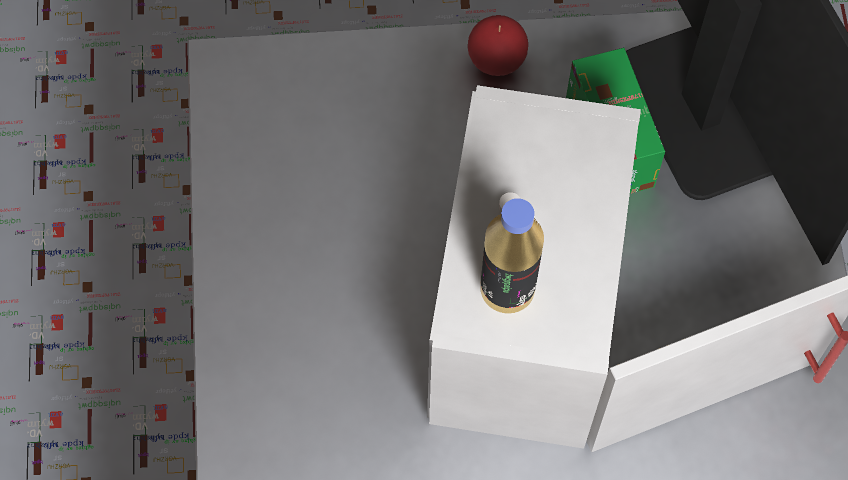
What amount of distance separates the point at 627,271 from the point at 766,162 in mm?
203

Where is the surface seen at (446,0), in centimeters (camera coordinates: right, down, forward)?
(4.0, -42.5, 300.5)

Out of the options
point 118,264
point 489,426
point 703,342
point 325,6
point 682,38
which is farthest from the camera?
point 325,6

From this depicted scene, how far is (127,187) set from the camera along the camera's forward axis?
2.848m

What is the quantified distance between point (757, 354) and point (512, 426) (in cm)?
27.8

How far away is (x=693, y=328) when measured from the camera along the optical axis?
195.4cm

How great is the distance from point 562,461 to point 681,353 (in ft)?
0.874

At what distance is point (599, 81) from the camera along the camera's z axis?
1978mm

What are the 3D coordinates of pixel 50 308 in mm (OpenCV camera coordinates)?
(-608, 111, 2758)

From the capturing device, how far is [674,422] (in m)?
1.907

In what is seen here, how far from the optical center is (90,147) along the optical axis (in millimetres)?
2879

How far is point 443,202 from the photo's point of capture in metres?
2.018

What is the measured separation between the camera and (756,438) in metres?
1.901

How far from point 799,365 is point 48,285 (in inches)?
53.15

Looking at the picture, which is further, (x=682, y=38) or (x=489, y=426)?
(x=682, y=38)

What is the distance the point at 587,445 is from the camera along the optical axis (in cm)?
189.6

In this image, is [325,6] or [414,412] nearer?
[414,412]
